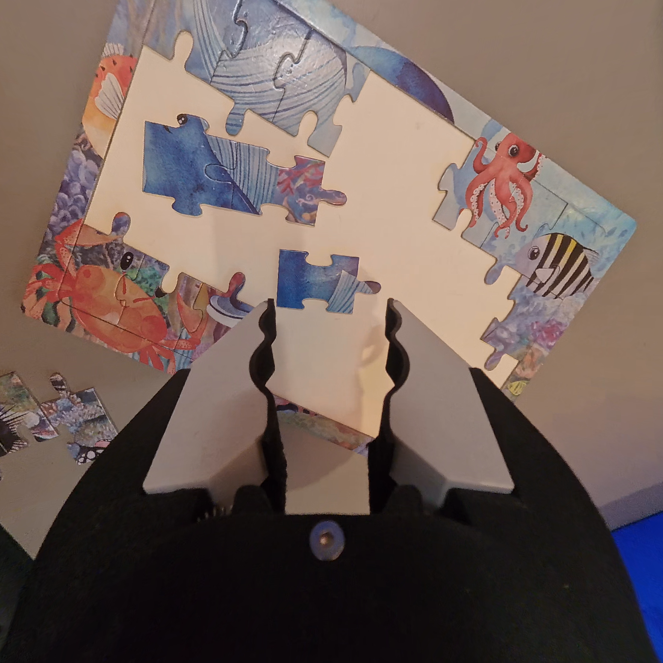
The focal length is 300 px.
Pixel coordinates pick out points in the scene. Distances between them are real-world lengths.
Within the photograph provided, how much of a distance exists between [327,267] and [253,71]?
104mm

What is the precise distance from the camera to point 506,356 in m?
0.203

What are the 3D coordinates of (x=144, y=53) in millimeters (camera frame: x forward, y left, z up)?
(148, 92, 136)

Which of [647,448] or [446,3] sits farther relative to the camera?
[647,448]

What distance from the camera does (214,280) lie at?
17.9 cm

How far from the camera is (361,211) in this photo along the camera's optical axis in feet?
0.571

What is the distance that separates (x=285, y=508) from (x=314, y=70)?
0.894 feet

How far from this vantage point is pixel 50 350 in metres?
0.180

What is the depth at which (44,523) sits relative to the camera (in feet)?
0.682

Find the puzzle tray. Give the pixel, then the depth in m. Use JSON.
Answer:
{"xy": [400, 174], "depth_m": 0.171}

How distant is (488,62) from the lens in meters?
0.160

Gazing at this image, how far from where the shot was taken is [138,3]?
14.3 centimetres

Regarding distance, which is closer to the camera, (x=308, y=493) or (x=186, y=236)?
(x=186, y=236)

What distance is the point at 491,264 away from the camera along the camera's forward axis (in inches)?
7.40

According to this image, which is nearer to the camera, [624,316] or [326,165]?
[326,165]

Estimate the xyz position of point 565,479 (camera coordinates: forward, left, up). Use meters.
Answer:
(0.063, -0.049, -0.031)

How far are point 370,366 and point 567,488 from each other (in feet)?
0.455
